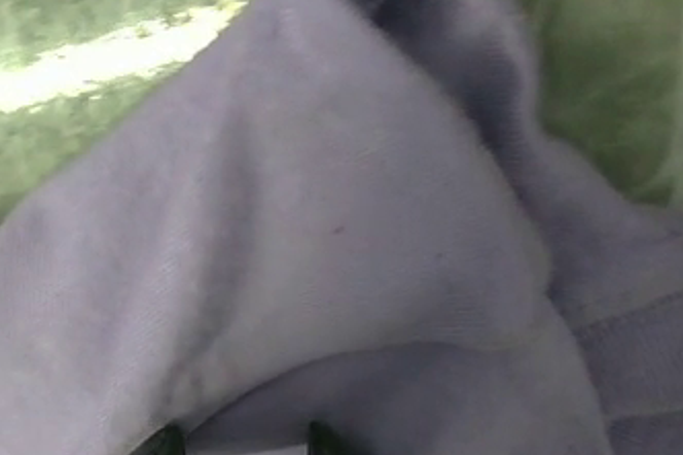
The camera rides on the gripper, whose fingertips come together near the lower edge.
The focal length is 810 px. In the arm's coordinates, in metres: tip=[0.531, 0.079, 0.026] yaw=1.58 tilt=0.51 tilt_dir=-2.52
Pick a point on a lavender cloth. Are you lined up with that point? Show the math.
Lavender cloth: pixel (340, 229)
Where the gripper would land: (246, 443)
Offset right in the picture ≈ 0.016 m
Offset up in the picture ≈ 0.044 m
Picture right, in the arm's axes = (cos(yaw), sin(yaw)) = (cos(1.58), sin(1.58)) = (-0.009, 1.000)
Picture up, in the arm's axes = (-sin(yaw), cos(yaw)) = (-1.000, -0.009)
Move = offset right · picture right + offset up · picture up = 0.016 · (-0.009, 1.000) + 0.044 · (-1.000, -0.009) = (-0.044, 0.016) m
New position = tip + move = (0.531, 0.079) + (-0.044, 0.016) = (0.487, 0.095) m
Length of the move = √((-0.044)² + 0.016²) = 0.047 m
Lined up (within 0.02 m)? 0.047 ≥ 0.02, so no
